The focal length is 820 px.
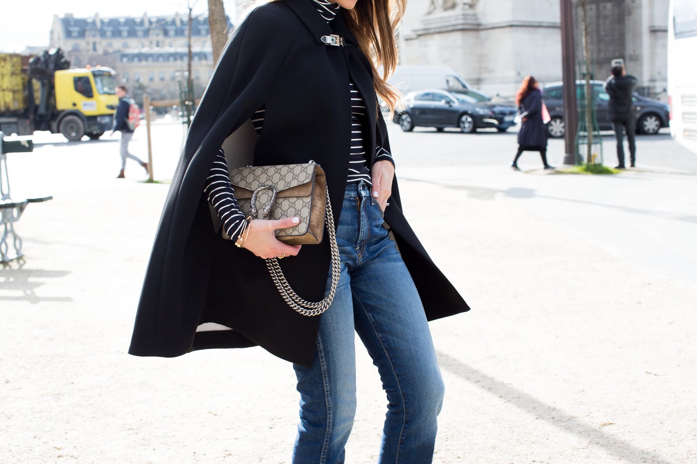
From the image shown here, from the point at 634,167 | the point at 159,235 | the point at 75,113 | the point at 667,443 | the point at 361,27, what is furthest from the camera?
the point at 75,113

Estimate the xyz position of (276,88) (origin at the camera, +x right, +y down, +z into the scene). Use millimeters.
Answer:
(-177, -354, 2018)

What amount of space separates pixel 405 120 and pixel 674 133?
54.3ft

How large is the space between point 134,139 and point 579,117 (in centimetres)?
1893

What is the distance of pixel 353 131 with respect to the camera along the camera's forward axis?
2.17 metres

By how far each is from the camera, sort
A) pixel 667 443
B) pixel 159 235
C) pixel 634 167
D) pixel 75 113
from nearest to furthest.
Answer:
pixel 159 235 < pixel 667 443 < pixel 634 167 < pixel 75 113

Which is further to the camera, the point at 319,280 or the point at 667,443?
the point at 667,443

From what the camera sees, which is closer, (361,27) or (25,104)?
(361,27)

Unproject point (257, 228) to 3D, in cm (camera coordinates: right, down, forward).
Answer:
(-21, -1, 189)

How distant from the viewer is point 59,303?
215 inches

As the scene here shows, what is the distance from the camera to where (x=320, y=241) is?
1900mm

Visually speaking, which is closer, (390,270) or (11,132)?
(390,270)

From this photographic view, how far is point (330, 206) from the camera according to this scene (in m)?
2.01

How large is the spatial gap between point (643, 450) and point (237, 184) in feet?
6.21

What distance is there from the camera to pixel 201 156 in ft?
6.38

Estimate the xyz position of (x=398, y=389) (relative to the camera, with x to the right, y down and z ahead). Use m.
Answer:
(0.13, 0.40, 2.07)

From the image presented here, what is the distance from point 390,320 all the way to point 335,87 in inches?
23.8

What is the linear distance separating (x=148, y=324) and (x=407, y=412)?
2.23ft

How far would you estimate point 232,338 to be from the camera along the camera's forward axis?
2156mm

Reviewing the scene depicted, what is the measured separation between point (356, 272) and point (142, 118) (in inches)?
2057

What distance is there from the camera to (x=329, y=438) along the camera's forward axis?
205cm

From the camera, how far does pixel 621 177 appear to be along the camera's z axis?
38.5 feet

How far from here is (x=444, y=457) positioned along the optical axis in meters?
2.99
